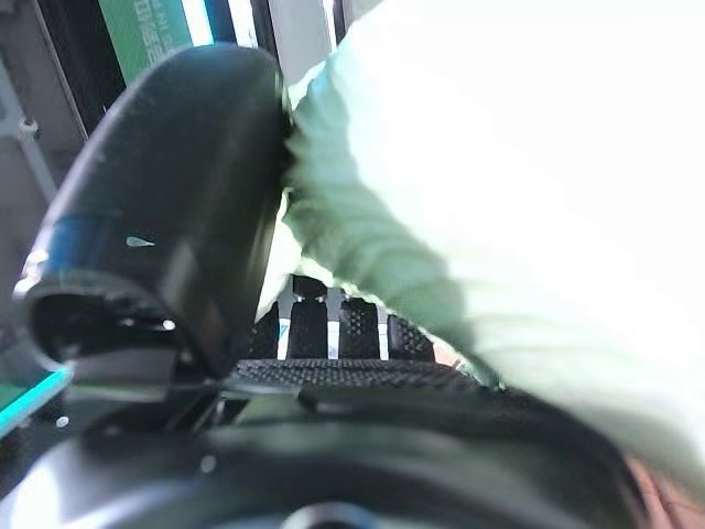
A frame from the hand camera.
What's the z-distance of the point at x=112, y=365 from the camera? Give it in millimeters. 53 millimeters.
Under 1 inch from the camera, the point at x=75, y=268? No.
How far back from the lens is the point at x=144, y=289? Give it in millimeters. 47 millimeters.
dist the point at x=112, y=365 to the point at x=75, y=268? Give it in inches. 0.7 inches.
